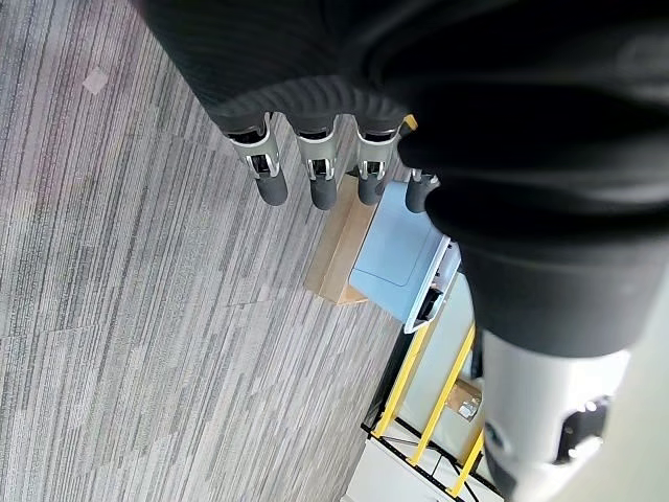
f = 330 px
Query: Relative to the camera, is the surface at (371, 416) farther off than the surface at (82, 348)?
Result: Yes
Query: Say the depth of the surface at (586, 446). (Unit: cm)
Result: 6.9
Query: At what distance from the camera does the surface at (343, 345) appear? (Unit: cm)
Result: 164.9
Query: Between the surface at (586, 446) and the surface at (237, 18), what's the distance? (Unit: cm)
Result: 11.1
